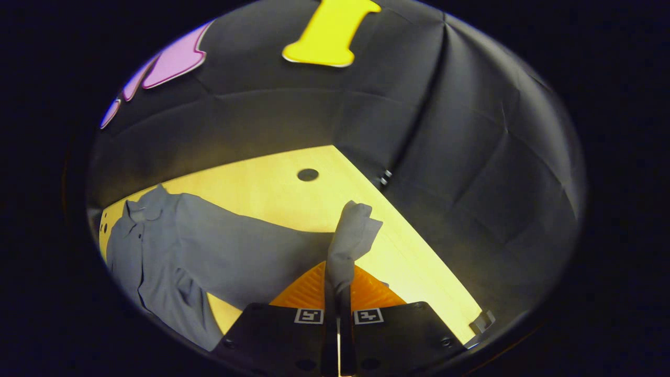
The surface at [275, 121] has a depth from the camera of 0.37 m.
The straight-line distance between the surface at [329, 198] and the surface at [329, 111] is 0.28 m.
Relative to the camera, the surface at [309, 165] sits at a depth of 0.44 m.
